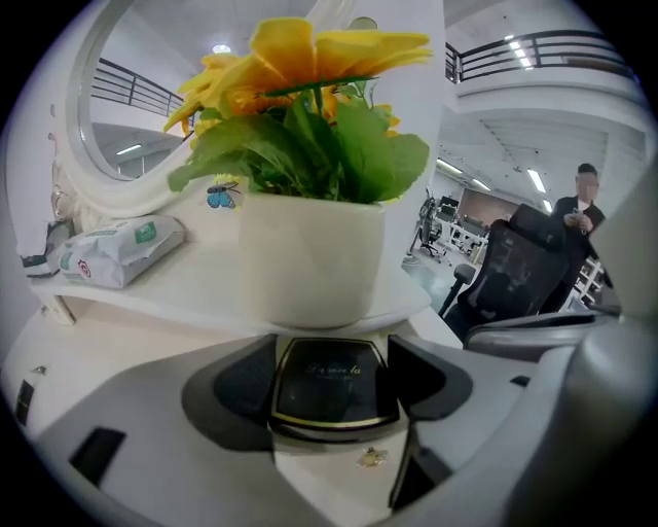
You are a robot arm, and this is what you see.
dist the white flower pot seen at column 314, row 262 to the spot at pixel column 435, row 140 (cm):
33.2
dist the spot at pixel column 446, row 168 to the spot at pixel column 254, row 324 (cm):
554.5
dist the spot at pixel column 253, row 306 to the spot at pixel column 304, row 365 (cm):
5.3
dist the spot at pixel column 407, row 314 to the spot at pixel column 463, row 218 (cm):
589.4
